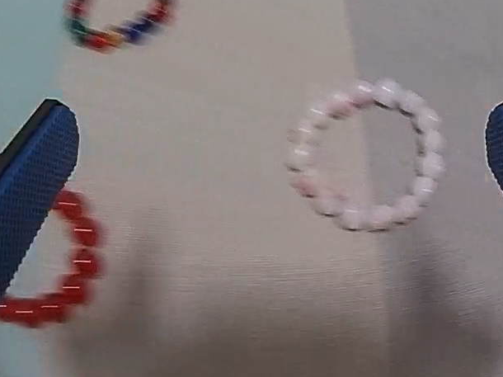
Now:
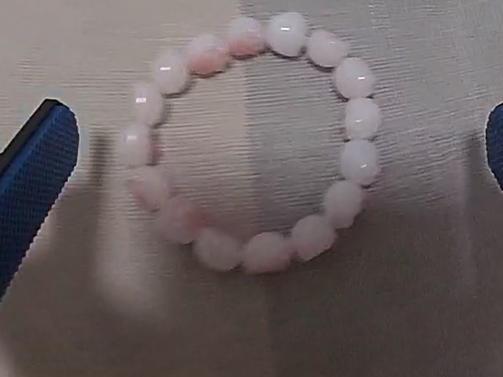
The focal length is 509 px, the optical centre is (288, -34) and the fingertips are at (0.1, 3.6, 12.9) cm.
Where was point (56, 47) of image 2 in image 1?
[234, 98]
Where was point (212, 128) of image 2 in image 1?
[344, 147]
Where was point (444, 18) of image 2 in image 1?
[477, 88]
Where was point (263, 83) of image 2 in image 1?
[373, 123]
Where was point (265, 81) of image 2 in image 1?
[374, 121]
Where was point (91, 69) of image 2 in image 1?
[261, 112]
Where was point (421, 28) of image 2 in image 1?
[463, 93]
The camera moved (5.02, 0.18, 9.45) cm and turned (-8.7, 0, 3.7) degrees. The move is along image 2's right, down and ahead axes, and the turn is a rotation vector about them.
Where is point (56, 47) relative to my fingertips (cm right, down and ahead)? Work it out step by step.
Same point in image 1: (234, 98)
Lens distortion: too large to triangulate
Estimated depth ≈ 14.7 cm
Right of the camera ≈ -7.3 cm
Down from the camera ≈ 2.5 cm
From the fingertips = (right, down, depth) − fingertips = (-7.3, 2.5, 14.7) − (0.1, 3.6, 12.9) = (-7.4, -1.1, 1.8) cm
Between the fingers? no
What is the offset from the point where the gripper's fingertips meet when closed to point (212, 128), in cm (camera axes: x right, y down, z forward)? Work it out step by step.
Same point in image 1: (344, 147)
Lens distortion: small
Without the rotation = (344, 147) rotated by (8.7, 0, -3.7) degrees = (350, 60)
Shift in x = 350 − 212 = 138 px
Pixels from centre = 350 − 288 = 62 px
Depth = (focal length × move right − pixels from centre × move ahead) ÷ shift = (509 × 5.02 − 62 × 9.45) ÷ 138 = (2555.18 − 585.9) ÷ 138 = 1969.28 ÷ 138 = 14.3 cm
Right of the camera ≈ -2.2 cm
Down from the camera ≈ 4.7 cm
From the fingertips = (right, down, depth) − fingertips = (-2.2, 4.7, 14.3) − (0.1, 3.6, 12.9) = (-2.3, 1.1, 1.4) cm
Between the fingers? maybe
